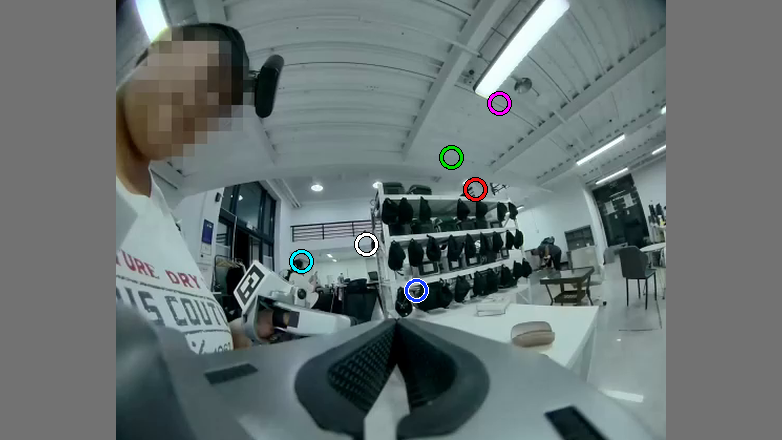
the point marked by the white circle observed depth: 22.4 ft.
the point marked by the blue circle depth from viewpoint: 4.4 ft.
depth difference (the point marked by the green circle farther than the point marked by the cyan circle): 1.5 ft.
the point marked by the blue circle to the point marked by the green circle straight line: 7.7 ft.
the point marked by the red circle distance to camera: 8.8 ft.
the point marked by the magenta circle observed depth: 5.1 ft.
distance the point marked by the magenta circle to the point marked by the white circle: 20.9 ft.
